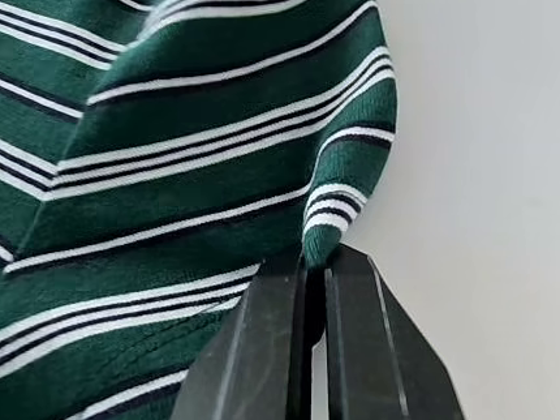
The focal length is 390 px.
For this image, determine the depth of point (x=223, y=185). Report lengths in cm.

10.6 cm

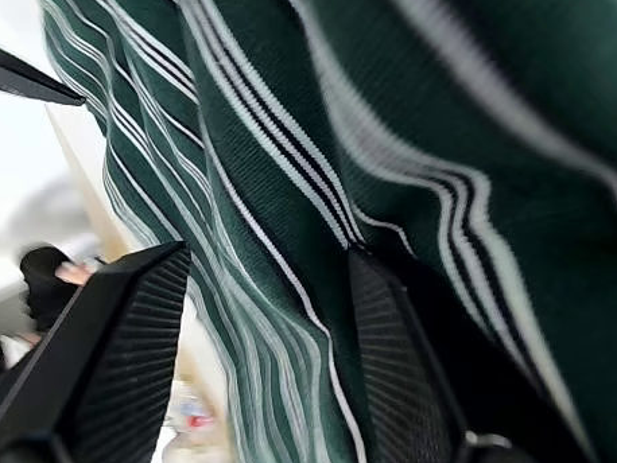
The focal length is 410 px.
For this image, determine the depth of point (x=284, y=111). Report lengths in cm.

9.3 cm

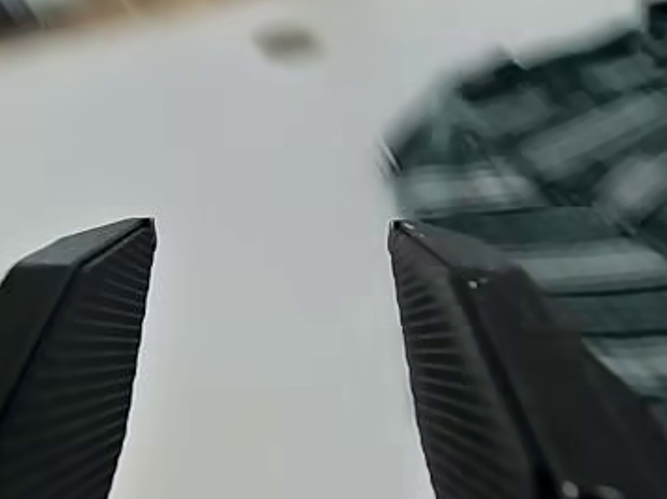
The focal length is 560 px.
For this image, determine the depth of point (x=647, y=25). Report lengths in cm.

33.4 cm

